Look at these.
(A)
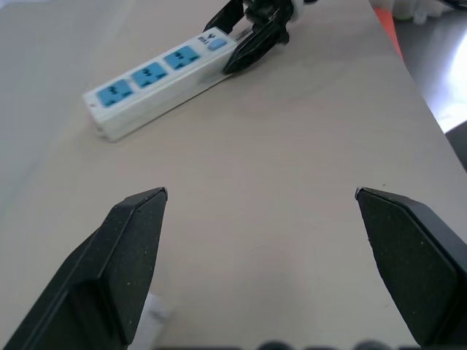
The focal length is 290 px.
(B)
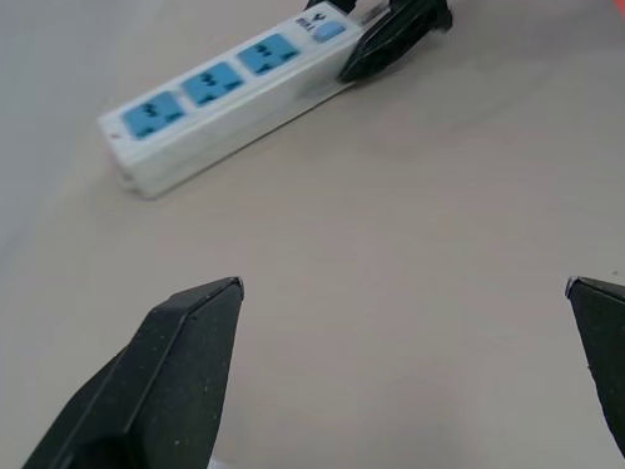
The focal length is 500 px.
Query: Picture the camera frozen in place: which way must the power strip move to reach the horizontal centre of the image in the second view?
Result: right
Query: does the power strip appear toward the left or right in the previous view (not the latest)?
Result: left
